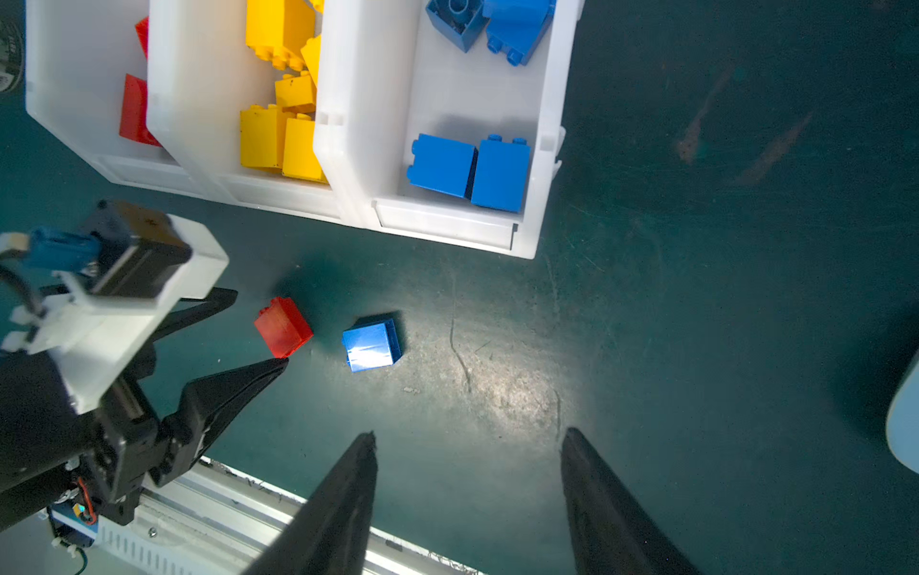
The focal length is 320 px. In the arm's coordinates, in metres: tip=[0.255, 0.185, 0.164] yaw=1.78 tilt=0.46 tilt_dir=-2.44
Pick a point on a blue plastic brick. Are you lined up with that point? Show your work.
Blue plastic brick: pixel (502, 168)
Where the gripper would land: (503, 326)
Offset right in the image ≈ 0.002 m
Offset up in the image ≈ 0.102 m
Image right, in the arm's axes = (cos(yaw), sin(yaw)) = (cos(1.78), sin(1.78)) = (-0.208, 0.978)
Image up, in the arm's axes = (-sin(yaw), cos(yaw)) = (-0.978, -0.208)
Move = offset right × image right + offset up × image up = 0.002 × (-0.208, 0.978) + 0.102 × (-0.978, -0.208) = (-0.100, -0.019) m
New position = tip + move = (0.255, 0.185) + (-0.100, -0.019) = (0.155, 0.166) m
Length of the move = √((-0.100)² + (-0.019)²) = 0.102 m
Lined up (within 0.02 m)? 0.102 ≥ 0.02, so no
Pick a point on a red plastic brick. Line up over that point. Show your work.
Red plastic brick: pixel (282, 326)
Where the gripper would land: (503, 326)
Offset right in the image ≈ -0.183 m
Offset up in the image ≈ -0.005 m
Image right, in the arm's axes = (cos(yaw), sin(yaw)) = (cos(1.78), sin(1.78)) = (-0.208, 0.978)
Image up, in the arm's axes = (-sin(yaw), cos(yaw)) = (-0.978, -0.208)
Move = offset right × image right + offset up × image up = -0.183 × (-0.208, 0.978) + (-0.005) × (-0.978, -0.208) = (0.043, -0.178) m
New position = tip + move = (0.255, 0.185) + (0.043, -0.178) = (0.298, 0.007) m
Length of the move = √(0.043² + (-0.178)²) = 0.183 m
Lined up to begin with (within 0.02 m)? 0.183 ≥ 0.02, so no
